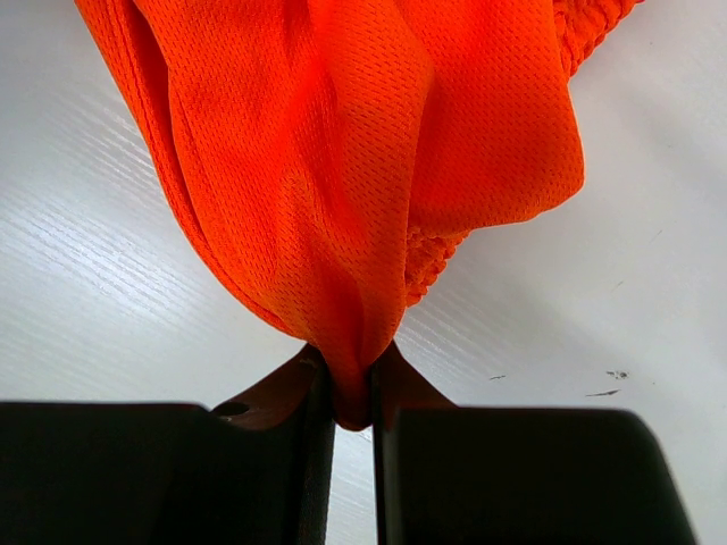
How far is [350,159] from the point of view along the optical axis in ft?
0.332

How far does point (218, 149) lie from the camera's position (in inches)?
4.43

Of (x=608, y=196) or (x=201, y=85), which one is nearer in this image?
(x=201, y=85)

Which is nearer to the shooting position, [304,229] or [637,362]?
[304,229]

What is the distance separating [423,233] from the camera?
12.6 centimetres

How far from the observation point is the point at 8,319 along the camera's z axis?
17.4 cm

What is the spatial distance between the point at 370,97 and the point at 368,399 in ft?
0.211

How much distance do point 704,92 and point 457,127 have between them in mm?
128

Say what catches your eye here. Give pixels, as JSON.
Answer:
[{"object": "orange mesh", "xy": [341, 169]}]

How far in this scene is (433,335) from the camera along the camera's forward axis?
7.66 inches

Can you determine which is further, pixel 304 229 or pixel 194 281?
pixel 194 281

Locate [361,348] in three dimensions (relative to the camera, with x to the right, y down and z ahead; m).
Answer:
(-0.003, 0.019, 0.110)

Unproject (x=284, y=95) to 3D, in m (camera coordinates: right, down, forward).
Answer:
(-0.022, -0.044, 0.112)

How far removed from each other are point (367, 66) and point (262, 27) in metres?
0.033

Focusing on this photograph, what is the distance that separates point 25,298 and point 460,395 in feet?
0.607

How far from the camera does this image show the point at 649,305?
7.89 inches

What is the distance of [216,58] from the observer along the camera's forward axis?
11.2cm

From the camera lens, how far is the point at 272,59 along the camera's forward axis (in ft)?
0.369
